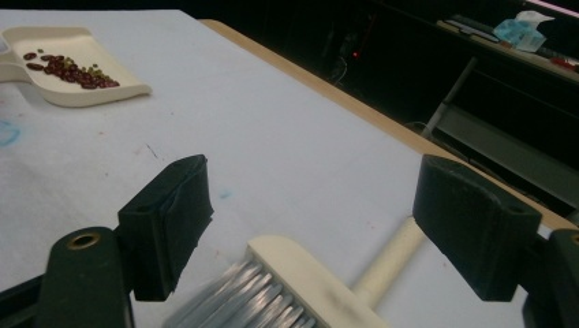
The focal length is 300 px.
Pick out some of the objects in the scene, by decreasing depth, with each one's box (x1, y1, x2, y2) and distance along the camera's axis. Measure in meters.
blue plastic tissue pack: [493, 19, 546, 52], 1.014 m
cream dustpan: [0, 26, 152, 108], 0.377 m

